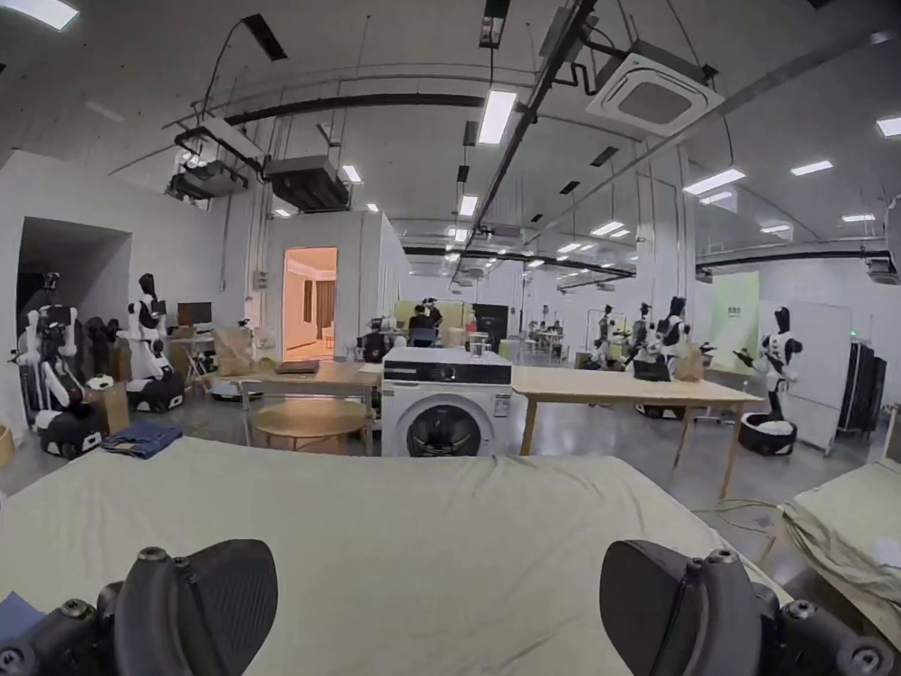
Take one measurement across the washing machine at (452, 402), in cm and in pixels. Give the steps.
Actual span ~ 57.1 cm
Endpoints: (382, 400), (509, 405)
Span in the image = sqrt((509 - 382)**2 + (405 - 400)**2) = 127 px
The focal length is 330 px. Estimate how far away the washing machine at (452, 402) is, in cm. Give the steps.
Depth = focal length * actual span / span in the image = 330 * 57.1 / 127 = 148.4 cm
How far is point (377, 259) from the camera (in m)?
6.00
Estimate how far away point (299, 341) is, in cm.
673.7
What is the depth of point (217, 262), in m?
5.03
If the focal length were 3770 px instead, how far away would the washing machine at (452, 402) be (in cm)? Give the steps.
Depth = focal length * actual span / span in the image = 3770 * 57.1 / 127 = 1695.0 cm
